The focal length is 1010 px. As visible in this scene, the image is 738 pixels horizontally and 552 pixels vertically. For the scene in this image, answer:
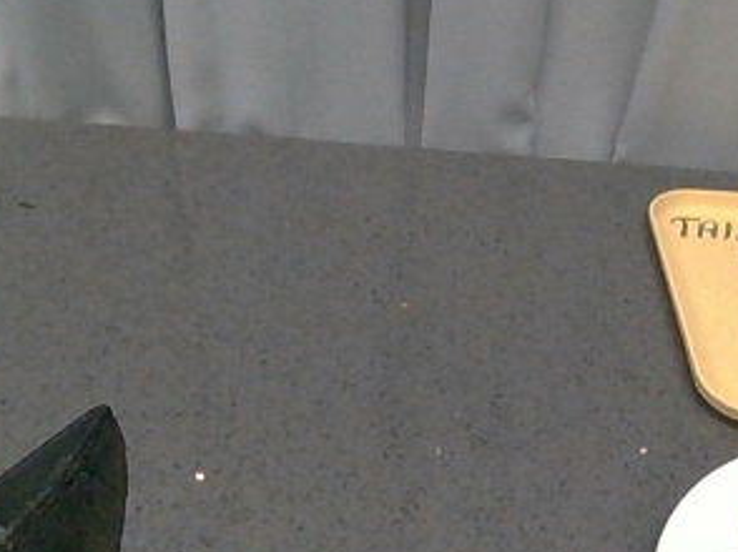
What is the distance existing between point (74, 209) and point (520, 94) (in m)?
0.315

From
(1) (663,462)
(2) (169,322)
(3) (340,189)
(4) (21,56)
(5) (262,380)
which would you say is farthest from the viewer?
(4) (21,56)

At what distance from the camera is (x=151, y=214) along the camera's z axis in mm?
662

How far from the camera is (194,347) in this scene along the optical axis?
0.550m

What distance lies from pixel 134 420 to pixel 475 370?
0.577ft

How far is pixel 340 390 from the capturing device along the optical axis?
20.49 inches

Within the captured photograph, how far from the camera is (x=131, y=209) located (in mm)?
668

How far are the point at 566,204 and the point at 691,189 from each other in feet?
0.293

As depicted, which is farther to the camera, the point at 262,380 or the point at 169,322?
the point at 169,322

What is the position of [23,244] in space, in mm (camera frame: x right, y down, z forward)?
(-211, -20, 632)

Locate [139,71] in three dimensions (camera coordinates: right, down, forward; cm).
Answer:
(-16.9, -15.2, 75.4)

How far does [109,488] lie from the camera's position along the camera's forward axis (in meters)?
0.097

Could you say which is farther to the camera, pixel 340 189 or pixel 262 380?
pixel 340 189

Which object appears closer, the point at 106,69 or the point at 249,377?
the point at 249,377

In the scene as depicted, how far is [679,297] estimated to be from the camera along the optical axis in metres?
0.580

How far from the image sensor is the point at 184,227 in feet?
2.136

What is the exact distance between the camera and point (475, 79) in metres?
0.705

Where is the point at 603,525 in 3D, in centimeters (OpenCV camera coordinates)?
(10.6, 11.2, 44.4)

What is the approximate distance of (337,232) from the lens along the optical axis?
64.8cm

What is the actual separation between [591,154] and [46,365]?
41.0 cm

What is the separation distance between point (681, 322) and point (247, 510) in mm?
264

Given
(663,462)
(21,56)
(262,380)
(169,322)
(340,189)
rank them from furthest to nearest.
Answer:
(21,56) > (340,189) > (169,322) > (262,380) > (663,462)

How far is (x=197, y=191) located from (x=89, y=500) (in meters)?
0.609
